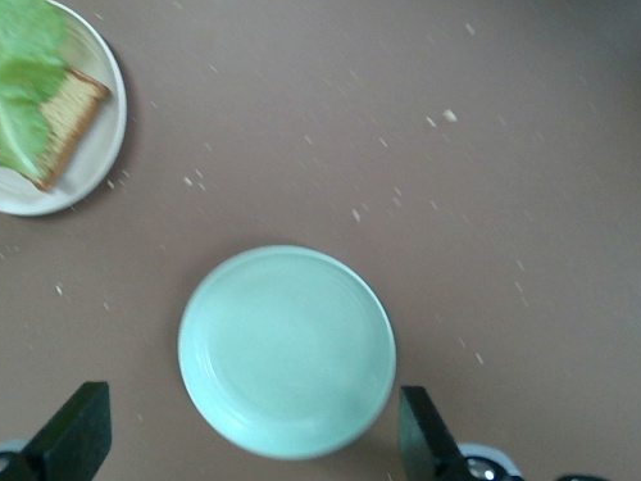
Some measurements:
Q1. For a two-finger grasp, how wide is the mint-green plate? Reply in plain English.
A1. 198 millimetres

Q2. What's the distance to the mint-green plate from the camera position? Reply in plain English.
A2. I'd estimate 473 millimetres.

